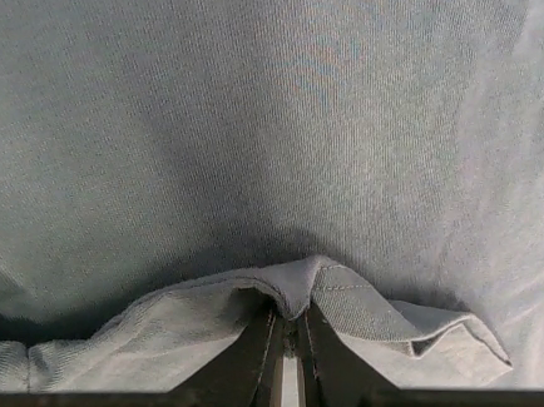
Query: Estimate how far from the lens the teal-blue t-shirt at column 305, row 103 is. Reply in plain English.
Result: The estimated depth of the teal-blue t-shirt at column 305, row 103 from the camera is 13 cm.
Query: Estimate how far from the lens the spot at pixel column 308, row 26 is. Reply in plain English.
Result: The estimated depth of the spot at pixel column 308, row 26 from the camera is 11 cm.
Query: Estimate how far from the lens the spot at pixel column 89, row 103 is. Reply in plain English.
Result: The estimated depth of the spot at pixel column 89, row 103 from the camera is 11 cm.
